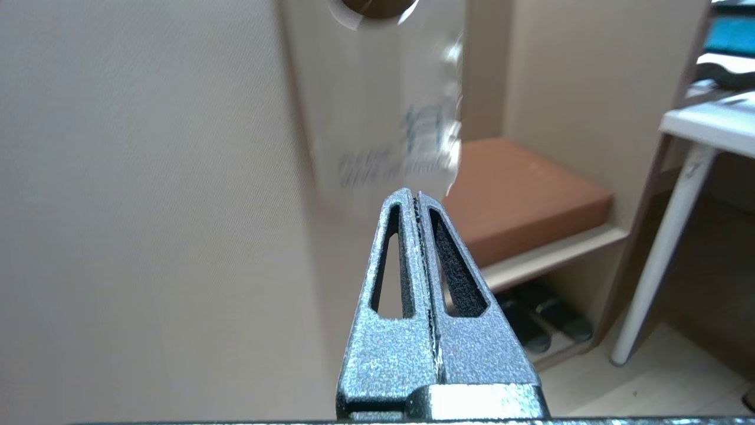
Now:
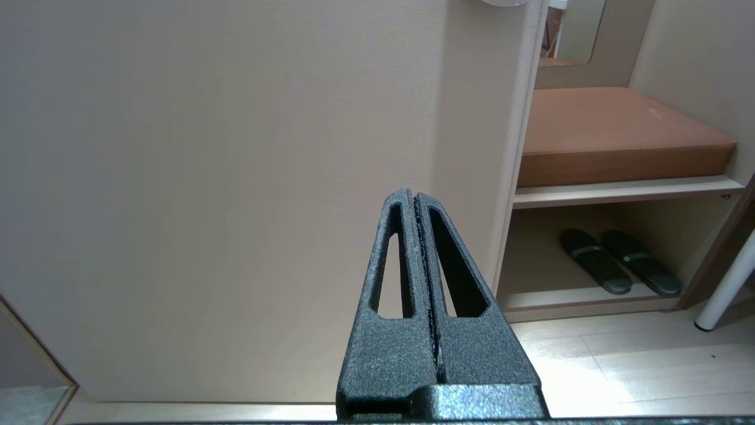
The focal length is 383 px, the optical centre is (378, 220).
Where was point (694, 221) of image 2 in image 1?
[591, 266]
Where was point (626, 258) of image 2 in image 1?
[539, 308]
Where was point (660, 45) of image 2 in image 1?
[522, 96]
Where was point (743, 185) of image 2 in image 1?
[627, 233]
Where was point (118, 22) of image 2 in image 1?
out of view
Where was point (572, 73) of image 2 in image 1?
hidden
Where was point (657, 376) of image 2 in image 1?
out of view
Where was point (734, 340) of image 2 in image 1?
[645, 368]
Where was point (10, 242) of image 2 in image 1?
out of view
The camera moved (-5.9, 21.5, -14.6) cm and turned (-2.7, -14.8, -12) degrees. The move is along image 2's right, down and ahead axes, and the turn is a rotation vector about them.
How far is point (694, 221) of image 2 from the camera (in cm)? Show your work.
Match in image 1: (591, 266)
Lens distortion: small
Corrected for the turn = (591, 266) rotated by (2.7, 14.8, 12) degrees = (726, 319)
Parallax in y = 319 - 221 = 98 px
Pixels from centre = 319 - 220 = 99 px
Depth = (focal length * move down - pixels from centre * move ahead) / parallax = (383 * 21.5 - 99 * (-14.6)) / 98 = (8234.5 - (-1445.4)) / 98 = 9679.9 / 98 = 98.8 cm
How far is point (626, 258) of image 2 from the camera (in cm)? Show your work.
Match in image 1: (539, 308)
Lens distortion: small
Corrected for the turn = (539, 308) rotated by (2.7, 14.8, 12) degrees = (644, 348)
Parallax in y = 348 - 258 = 90 px
Pixels from centre = 348 - 220 = 128 px
Depth = (focal length * move down - pixels from centre * move ahead) / parallax = (383 * 21.5 - 128 * (-14.6)) / 90 = (8234.5 - (-1868.8)) / 90 = 10103.3 / 90 = 112.3 cm
